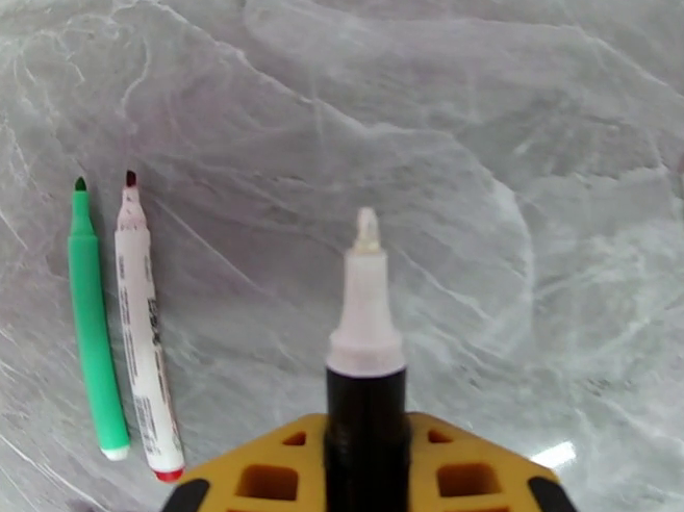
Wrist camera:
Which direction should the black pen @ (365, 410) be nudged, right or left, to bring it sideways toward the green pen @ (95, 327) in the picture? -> left
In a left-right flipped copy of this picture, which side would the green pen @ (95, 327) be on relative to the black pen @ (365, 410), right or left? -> right
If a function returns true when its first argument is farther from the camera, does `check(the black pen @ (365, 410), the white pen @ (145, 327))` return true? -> no
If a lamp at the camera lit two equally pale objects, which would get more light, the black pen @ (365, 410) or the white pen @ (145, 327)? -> the black pen
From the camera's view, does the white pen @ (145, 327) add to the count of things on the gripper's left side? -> yes
